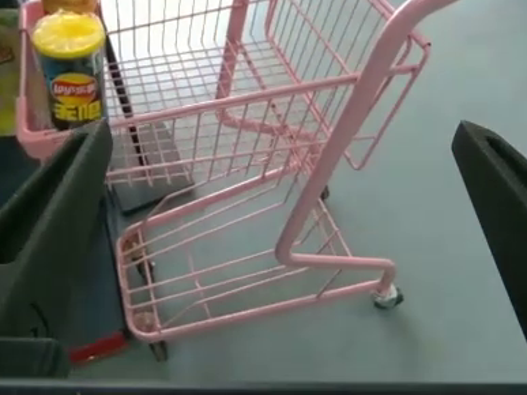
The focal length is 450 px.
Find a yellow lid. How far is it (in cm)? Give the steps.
Location: (67, 33)
Endpoints: (33, 34), (104, 34)
Apparent span = 104 − 33 = 71 px
Real span ≈ 6.5 cm
Distance = focal length × real span / apparent span = 450 × 6.5 / 71 = 41.2 cm
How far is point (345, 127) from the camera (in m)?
0.535
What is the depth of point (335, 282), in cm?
113.8
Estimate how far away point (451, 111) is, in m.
1.583
